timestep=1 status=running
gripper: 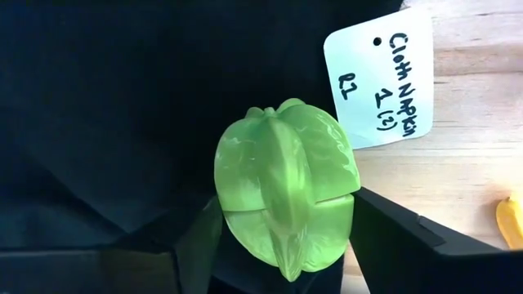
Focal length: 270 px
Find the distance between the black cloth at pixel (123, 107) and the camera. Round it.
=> About 11 cm.
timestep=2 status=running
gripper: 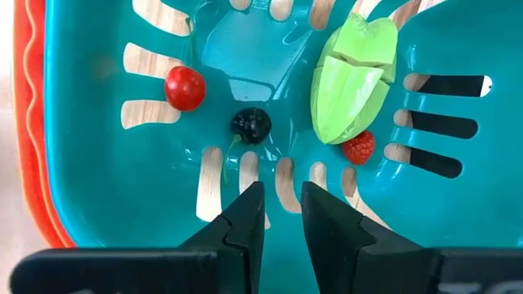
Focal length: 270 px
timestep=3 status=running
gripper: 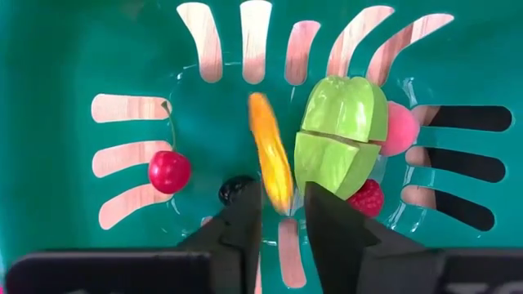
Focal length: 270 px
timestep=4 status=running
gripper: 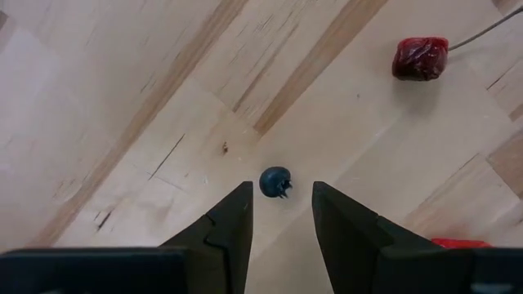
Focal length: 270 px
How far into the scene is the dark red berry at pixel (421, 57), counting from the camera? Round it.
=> About 10 cm.
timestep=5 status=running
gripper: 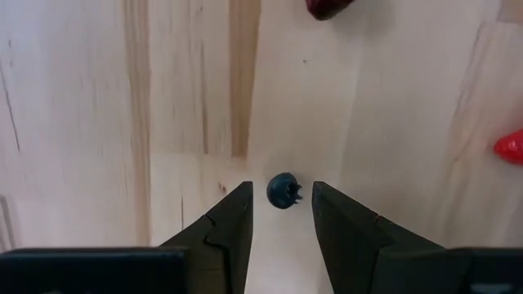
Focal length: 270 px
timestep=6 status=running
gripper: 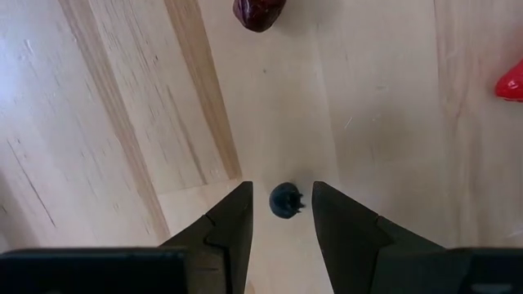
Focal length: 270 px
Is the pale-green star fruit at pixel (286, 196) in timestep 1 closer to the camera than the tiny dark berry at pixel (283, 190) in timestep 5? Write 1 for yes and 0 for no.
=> 1
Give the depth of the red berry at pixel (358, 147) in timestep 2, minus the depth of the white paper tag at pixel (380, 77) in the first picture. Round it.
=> 8 cm.
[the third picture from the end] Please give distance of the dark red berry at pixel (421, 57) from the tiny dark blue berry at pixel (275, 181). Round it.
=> About 8 cm.
